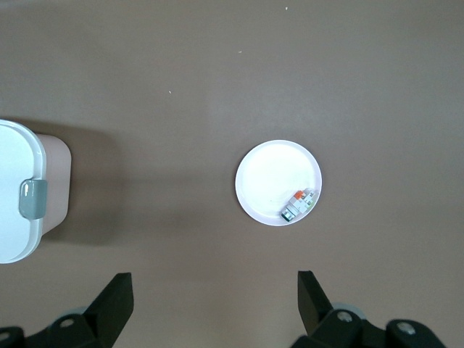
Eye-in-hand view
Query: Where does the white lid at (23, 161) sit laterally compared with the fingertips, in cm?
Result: left: 32.3 centimeters
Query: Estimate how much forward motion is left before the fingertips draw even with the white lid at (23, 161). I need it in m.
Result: approximately 0.292 meters
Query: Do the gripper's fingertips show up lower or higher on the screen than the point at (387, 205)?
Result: lower
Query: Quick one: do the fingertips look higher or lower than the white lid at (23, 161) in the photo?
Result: lower
